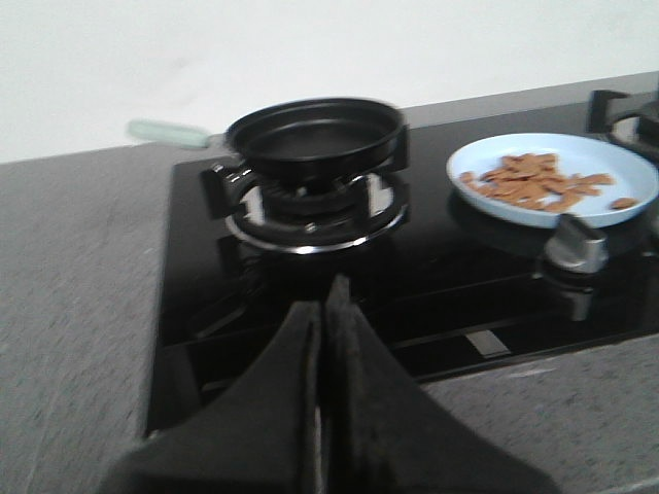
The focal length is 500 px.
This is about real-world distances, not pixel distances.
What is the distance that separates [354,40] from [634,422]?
582 mm

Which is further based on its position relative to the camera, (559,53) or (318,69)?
(559,53)

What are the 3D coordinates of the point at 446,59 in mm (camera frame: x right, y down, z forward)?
(172, -245, 752)

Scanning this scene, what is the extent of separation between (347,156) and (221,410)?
334 millimetres

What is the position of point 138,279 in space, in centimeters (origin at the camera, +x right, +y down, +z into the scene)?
(-16.2, 4.7, 42.9)

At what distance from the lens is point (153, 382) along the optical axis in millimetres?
324

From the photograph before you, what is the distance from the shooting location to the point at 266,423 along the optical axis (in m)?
0.068

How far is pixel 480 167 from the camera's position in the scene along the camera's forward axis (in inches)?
21.14

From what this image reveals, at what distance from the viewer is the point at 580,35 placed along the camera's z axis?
0.779m

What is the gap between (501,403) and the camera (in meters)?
0.293

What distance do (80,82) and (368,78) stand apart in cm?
38.9

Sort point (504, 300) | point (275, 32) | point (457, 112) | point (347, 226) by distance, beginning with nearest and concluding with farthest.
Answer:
point (504, 300) → point (347, 226) → point (275, 32) → point (457, 112)

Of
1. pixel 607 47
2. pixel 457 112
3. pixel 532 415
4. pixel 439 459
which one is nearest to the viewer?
pixel 439 459

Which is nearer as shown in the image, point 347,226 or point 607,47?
point 347,226

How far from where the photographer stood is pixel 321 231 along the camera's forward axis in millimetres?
440

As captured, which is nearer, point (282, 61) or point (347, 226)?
point (347, 226)

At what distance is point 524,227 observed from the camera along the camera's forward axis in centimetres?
44.6

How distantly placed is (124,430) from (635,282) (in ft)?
1.181

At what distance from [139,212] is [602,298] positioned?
1.431 feet

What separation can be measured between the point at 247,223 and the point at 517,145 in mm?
312

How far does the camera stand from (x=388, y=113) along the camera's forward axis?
19.19 inches

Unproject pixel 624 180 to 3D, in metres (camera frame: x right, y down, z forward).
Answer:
(0.283, -0.042, 0.490)

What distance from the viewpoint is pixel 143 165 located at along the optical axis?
649 mm
